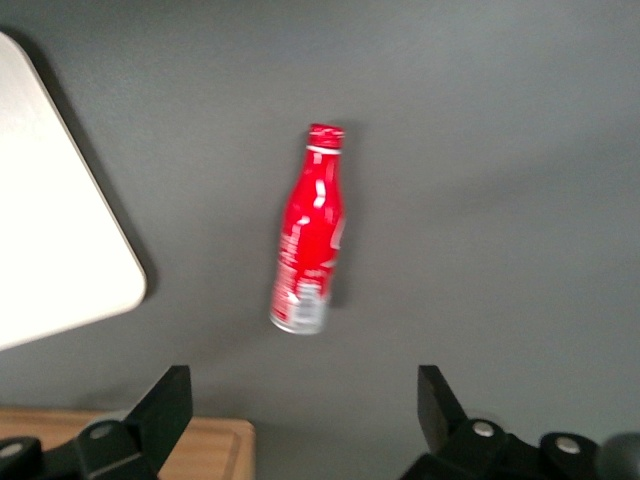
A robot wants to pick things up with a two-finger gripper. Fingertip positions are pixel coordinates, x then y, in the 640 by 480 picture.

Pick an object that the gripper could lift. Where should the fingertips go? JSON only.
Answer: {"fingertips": [[271, 225], [349, 236]]}

